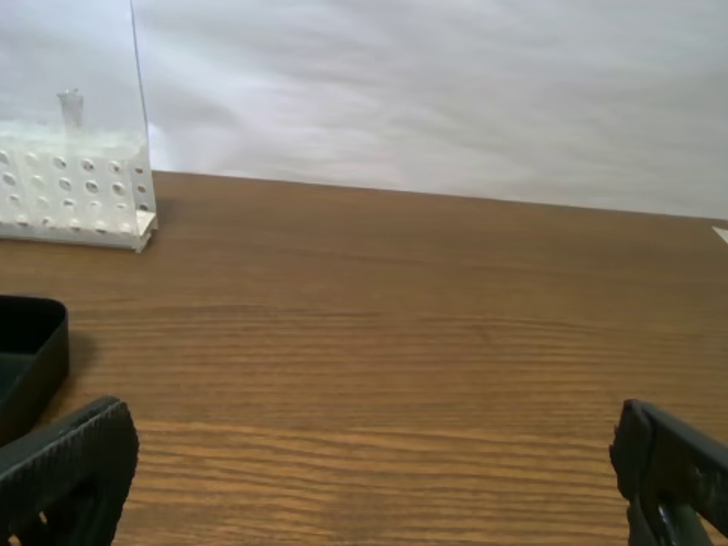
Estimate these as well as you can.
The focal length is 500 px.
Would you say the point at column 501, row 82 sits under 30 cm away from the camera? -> no
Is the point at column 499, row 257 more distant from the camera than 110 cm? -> no
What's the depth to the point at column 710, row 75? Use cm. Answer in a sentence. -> That's 56.1 cm.
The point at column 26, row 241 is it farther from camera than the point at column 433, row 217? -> no
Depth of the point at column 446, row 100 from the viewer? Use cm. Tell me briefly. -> Close to 57.5 cm.
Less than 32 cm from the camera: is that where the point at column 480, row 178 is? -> no
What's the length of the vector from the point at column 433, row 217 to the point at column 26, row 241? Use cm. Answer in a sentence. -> That's roughly 40.6 cm.
